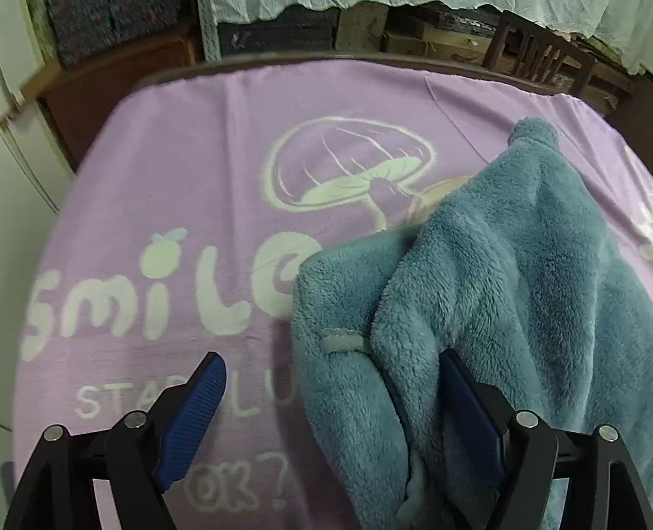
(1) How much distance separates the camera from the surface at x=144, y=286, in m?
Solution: Somewhere near 0.182 meters.
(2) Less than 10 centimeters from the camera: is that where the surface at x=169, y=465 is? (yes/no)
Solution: yes
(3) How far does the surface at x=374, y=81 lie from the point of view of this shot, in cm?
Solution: It's roughly 33.9 centimeters from the lens.
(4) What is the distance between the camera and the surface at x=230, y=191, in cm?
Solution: I'd estimate 23.0 centimeters.
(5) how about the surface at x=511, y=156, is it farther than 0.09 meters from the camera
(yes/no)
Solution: yes
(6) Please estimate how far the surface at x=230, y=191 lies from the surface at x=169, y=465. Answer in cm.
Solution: I'd say 20.4 centimeters.
